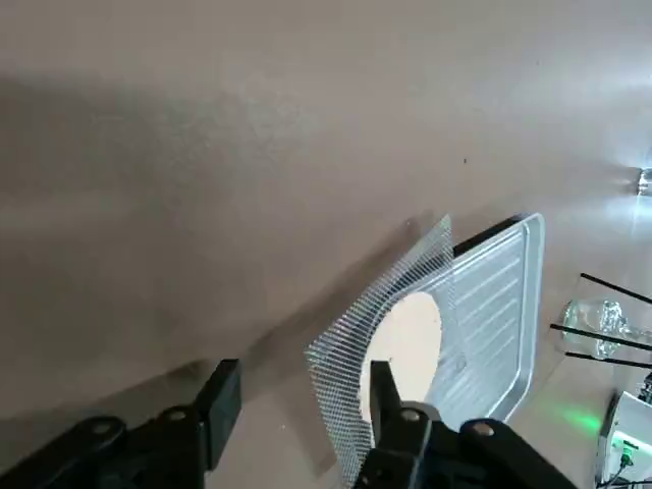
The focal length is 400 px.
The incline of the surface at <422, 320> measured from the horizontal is 1°.
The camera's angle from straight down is 45°.
